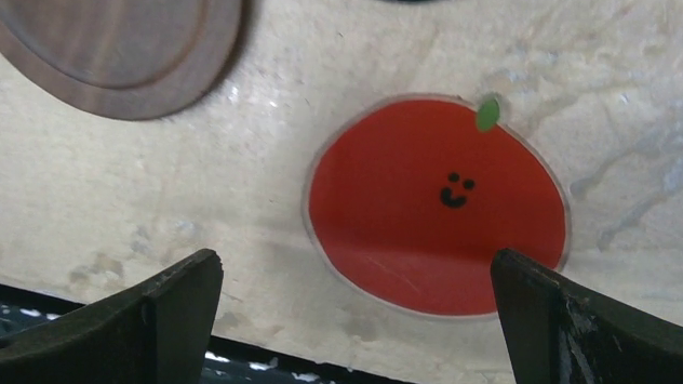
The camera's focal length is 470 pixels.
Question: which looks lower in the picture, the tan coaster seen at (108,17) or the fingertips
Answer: The fingertips are lower in the picture.

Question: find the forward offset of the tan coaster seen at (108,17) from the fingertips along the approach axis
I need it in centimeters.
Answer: About 4 centimeters, forward only.

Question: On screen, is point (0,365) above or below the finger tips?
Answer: In the camera image, point (0,365) is below the finger tips.

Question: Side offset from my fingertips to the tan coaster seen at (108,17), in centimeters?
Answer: For the tan coaster seen at (108,17): 7 centimeters left.

